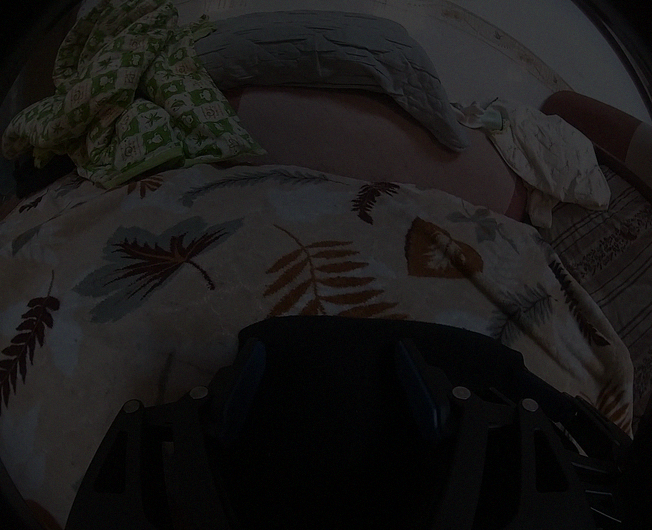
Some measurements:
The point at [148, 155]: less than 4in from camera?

Nope.

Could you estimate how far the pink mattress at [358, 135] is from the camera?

16.2in.

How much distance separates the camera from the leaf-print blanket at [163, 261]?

7.2in.

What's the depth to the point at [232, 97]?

14.3in.

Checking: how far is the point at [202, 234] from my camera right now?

8.5in.

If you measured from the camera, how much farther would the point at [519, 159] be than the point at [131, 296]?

10.5in.

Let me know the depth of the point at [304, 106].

15.0in.

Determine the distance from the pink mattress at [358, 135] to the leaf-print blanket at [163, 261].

15.5in.

